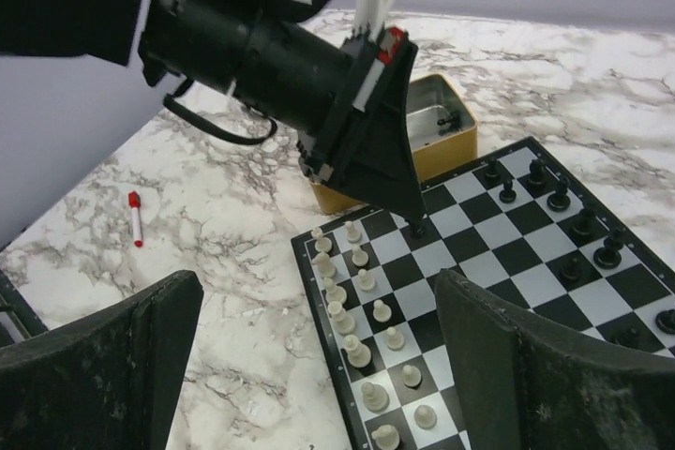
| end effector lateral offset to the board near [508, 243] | 6.6 in to the right. |
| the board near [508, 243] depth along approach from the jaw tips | 5.7 in. |
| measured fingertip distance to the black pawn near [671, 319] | 11.0 in. |
